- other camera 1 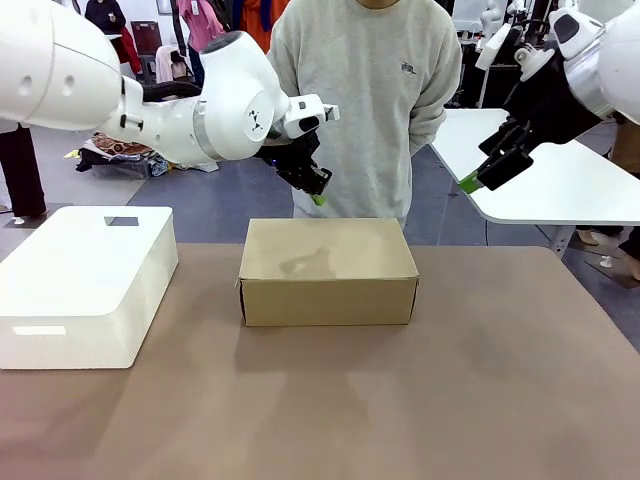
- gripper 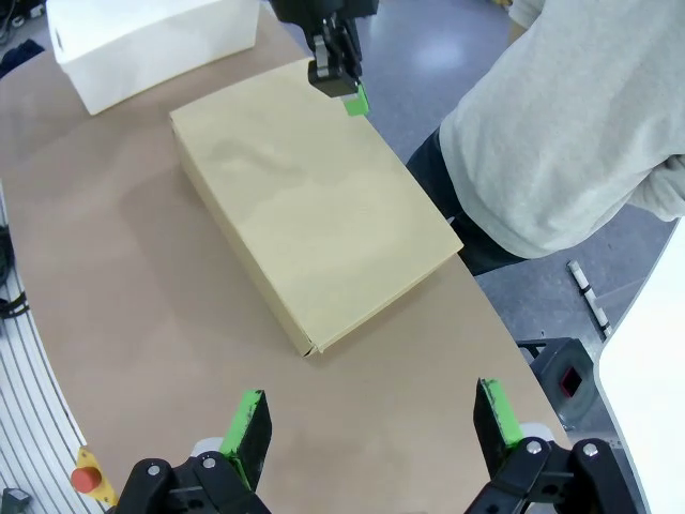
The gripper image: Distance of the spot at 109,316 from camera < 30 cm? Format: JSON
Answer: {"value": false}
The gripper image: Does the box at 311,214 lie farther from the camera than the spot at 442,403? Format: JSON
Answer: {"value": false}
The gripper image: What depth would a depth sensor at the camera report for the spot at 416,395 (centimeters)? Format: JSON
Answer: {"value_cm": 46.6}
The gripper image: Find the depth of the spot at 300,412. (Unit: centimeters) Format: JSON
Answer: {"value_cm": 44.7}
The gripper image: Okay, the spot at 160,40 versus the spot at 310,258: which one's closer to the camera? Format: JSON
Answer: {"value": "spot at 310,258"}
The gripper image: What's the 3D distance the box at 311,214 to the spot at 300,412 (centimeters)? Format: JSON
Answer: {"value_cm": 23.4}
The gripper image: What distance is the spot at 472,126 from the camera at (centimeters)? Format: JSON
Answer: {"value_cm": 59.6}
